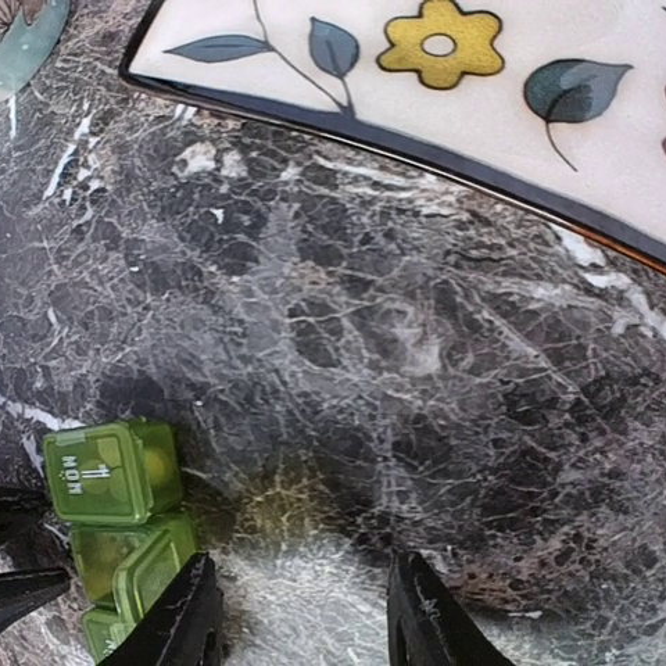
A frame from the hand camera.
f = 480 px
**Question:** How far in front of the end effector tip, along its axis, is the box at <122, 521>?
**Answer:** 0.8 inches.

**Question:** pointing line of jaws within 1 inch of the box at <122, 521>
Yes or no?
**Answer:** No.

